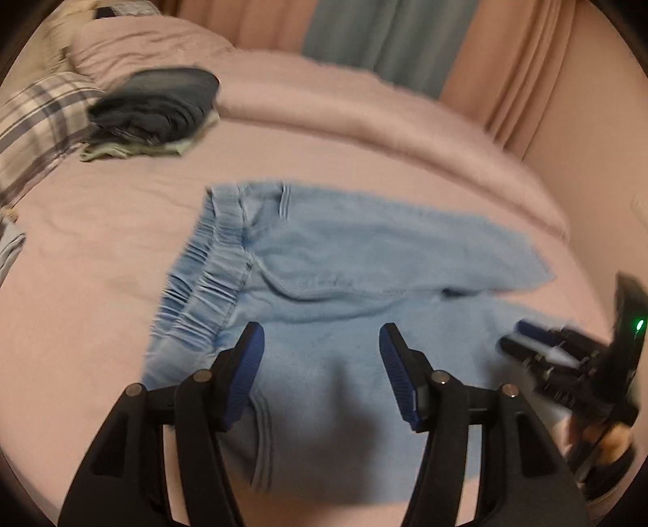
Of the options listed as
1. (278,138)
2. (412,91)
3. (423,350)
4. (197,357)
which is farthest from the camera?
(412,91)

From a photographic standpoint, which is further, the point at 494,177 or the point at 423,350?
the point at 494,177

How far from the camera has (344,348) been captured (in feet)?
0.562

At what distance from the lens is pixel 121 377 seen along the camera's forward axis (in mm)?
111

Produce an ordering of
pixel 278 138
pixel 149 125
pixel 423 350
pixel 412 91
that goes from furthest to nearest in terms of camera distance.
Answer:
1. pixel 412 91
2. pixel 278 138
3. pixel 149 125
4. pixel 423 350

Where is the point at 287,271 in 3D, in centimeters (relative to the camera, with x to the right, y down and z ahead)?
(-2.9, 0.6, 20.1)

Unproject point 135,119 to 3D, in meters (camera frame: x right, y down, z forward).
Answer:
(-0.267, -0.205, 0.234)

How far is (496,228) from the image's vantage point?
390 mm

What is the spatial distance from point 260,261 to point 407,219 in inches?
7.99

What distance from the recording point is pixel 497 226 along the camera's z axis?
1.305 feet

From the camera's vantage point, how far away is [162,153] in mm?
291

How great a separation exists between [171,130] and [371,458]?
17.04 inches

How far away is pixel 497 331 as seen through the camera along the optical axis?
0.220m

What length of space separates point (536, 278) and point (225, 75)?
88.7 centimetres

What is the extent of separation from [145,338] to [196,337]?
4.7 centimetres

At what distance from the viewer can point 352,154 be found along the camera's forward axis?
429 mm

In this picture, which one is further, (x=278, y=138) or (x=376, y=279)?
(x=278, y=138)

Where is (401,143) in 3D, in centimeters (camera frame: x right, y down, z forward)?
(16.8, -25.9, 47.9)

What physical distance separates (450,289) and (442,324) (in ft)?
0.148

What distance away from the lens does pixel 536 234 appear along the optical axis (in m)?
0.482

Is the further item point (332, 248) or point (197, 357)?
point (332, 248)

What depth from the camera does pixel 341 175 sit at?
14.15 inches

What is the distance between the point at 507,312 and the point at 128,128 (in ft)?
1.870
